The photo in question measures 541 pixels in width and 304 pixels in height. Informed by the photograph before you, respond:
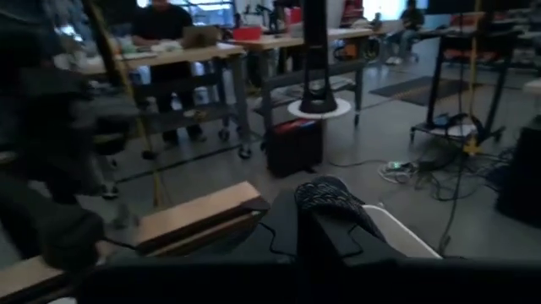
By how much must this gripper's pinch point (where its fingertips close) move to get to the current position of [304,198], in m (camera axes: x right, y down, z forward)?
(0.001, -0.003, -0.015)

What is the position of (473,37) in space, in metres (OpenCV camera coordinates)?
(1.406, -0.805, 1.877)

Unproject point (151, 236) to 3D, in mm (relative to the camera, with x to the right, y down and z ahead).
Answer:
(-268, 187, 612)

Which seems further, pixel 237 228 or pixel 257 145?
pixel 257 145

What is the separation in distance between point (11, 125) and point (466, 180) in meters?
2.48

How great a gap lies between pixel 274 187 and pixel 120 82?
54.38 inches

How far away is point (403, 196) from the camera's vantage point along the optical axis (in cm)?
196.2

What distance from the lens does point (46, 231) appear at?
1.388 ft

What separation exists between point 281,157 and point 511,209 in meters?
1.50

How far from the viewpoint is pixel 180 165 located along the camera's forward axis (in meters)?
2.57

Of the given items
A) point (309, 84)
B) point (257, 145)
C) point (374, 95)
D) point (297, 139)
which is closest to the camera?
point (309, 84)

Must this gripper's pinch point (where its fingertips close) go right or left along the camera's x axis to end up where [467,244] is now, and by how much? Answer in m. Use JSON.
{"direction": "right", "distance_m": 1.102}

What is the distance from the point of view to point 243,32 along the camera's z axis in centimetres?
252.2

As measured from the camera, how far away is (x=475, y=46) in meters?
1.88

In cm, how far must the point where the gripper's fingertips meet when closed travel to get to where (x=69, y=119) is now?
36.5

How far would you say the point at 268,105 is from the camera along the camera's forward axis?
223.8 cm

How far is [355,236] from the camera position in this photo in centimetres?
6.7

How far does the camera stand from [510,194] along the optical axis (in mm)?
1612

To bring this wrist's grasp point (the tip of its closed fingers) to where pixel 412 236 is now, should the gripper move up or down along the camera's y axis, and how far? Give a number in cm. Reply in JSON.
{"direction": "down", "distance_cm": 6.6}

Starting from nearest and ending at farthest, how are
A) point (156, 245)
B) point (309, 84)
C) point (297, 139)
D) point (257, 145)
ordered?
point (156, 245) < point (309, 84) < point (297, 139) < point (257, 145)

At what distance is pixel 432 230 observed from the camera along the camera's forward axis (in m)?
1.65

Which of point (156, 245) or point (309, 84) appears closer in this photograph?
point (156, 245)

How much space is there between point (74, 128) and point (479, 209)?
216.4cm

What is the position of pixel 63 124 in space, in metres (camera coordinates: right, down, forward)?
(-0.263, -0.037, 0.345)

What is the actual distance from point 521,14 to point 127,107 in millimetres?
2470

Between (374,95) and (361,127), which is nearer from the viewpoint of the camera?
(361,127)

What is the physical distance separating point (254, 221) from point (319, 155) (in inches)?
69.24
